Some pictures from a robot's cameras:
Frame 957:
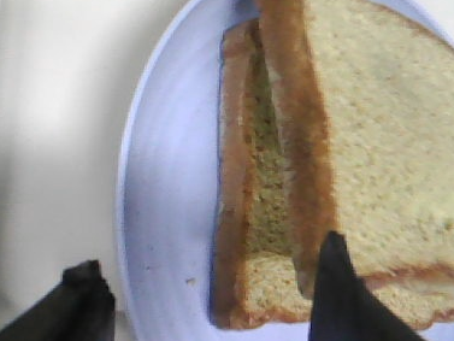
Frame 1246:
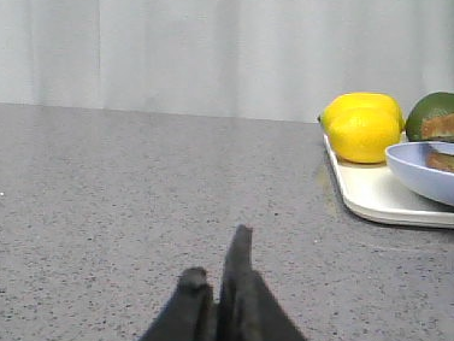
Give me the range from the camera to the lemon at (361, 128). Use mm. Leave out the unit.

575

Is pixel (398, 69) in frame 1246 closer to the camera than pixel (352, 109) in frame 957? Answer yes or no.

No.

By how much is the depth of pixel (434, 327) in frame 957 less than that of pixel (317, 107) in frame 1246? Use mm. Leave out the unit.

499

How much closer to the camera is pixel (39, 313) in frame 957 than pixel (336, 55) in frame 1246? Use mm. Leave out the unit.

671

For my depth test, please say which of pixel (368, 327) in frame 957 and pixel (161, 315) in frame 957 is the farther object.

pixel (161, 315) in frame 957

